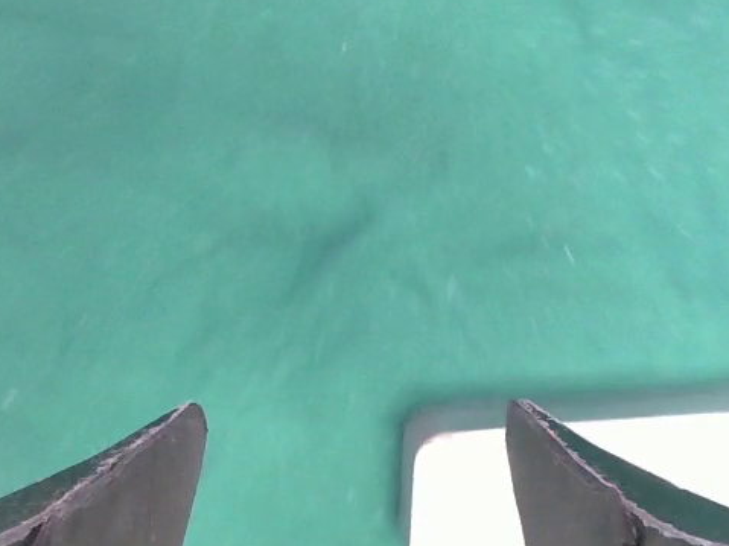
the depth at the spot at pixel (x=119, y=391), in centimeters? 25 centimeters
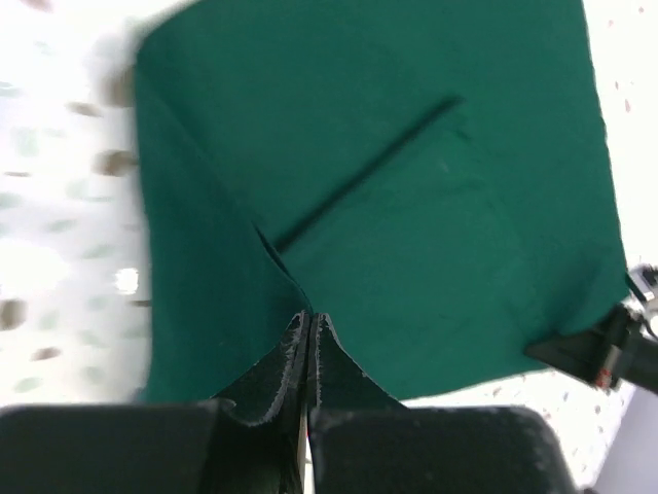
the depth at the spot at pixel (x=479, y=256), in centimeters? 42 centimeters
